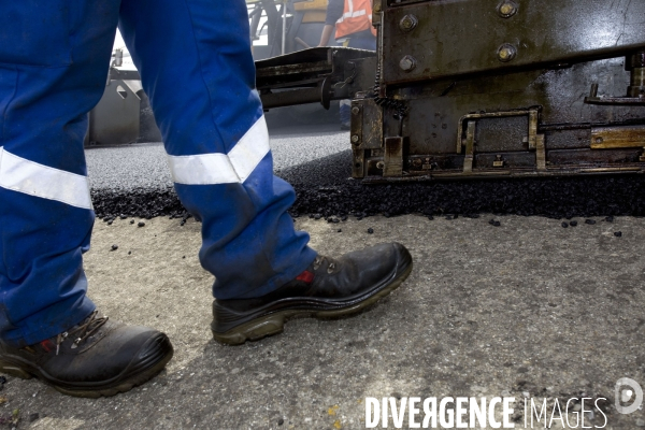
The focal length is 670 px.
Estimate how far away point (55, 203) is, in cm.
83.1
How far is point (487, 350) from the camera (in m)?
0.861
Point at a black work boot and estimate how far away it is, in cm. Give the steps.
Pixel: (316, 292)
Endpoints: (213, 331), (411, 258)
Size in pixels = √((411 − 213)² + (331 − 258)²) = 211 px
Actual size ≈ 30.5 cm
Distance from the camera = focal length × actual size ÷ size in pixels = 670 × 30.5 ÷ 211 = 96.8 cm
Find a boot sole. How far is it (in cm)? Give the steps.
Pixel: (285, 315)
Endpoints: (218, 341), (410, 272)
Size in pixels = √((410 − 218)² + (341 − 272)²) = 204 px
Actual size ≈ 28.6 cm
Distance from the camera = focal length × actual size ÷ size in pixels = 670 × 28.6 ÷ 204 = 93.9 cm
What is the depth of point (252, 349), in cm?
94.1
